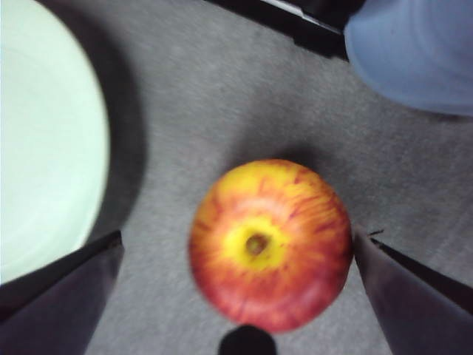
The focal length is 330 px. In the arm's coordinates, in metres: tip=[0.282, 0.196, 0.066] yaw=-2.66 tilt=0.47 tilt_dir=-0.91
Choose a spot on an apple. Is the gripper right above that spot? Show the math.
Apple: at (270, 243)
Spot straight below the gripper: (242, 240)
Error right in the picture ≈ 0.011 m
Error up in the picture ≈ 0.000 m
Picture right, in the arm's axes = (cos(yaw), sin(yaw)) = (cos(-2.66), sin(-2.66)) = (-0.886, -0.463)
Picture up, in the arm's axes = (-sin(yaw), cos(yaw)) = (0.463, -0.886)
Move = error right * picture right + error up * picture up = 0.011 * (-0.886, -0.463) + 0.000 * (0.463, -0.886) = (-0.010, -0.005) m
New position = tip + move = (0.282, 0.196) + (-0.010, -0.005) = (0.272, 0.191) m
Distance to move = sqrt((-0.010)^2 + (-0.005)^2) = 0.011 m
Lined up (within 0.02 m)? 0.011 < 0.02, so yes
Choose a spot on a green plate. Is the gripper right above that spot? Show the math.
Green plate: at (55, 125)
Spot straight below the gripper: (242, 240)
Error right in the picture ≈ -0.113 m
Error up in the picture ≈ 0.059 m
Picture right, in the arm's axes = (cos(yaw), sin(yaw)) = (cos(-2.66), sin(-2.66)) = (-0.886, -0.463)
Picture up, in the arm's axes = (-sin(yaw), cos(yaw)) = (0.463, -0.886)
Move = error right * picture right + error up * picture up = -0.113 * (-0.886, -0.463) + 0.059 * (0.463, -0.886) = (0.127, 0.000) m
New position = tip + move = (0.282, 0.196) + (0.127, 0.000) = (0.409, 0.196) m
Distance to move = sqrt(0.127^2 + 0.000^2) = 0.127 m
Lined up (within 0.02 m)? 0.127 >= 0.02, so no
